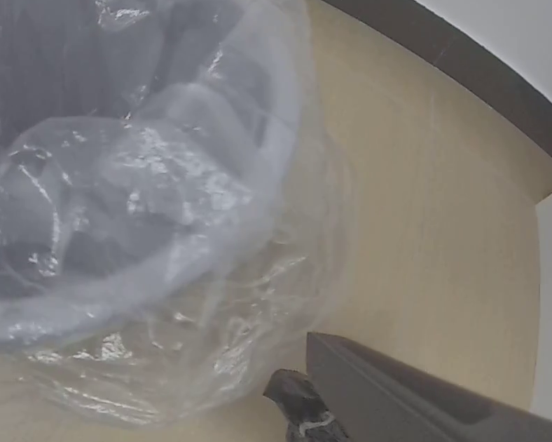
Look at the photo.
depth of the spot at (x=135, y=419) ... 26.9 cm.
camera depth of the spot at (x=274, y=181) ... 11.4 cm.
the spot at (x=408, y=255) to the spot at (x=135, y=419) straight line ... 35.7 cm.
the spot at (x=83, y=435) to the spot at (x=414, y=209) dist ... 46.3 cm.
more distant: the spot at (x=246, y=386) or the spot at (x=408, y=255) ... The spot at (x=408, y=255).
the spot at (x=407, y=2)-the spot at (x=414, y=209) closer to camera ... The spot at (x=414, y=209).
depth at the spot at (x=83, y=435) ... 24.5 cm.
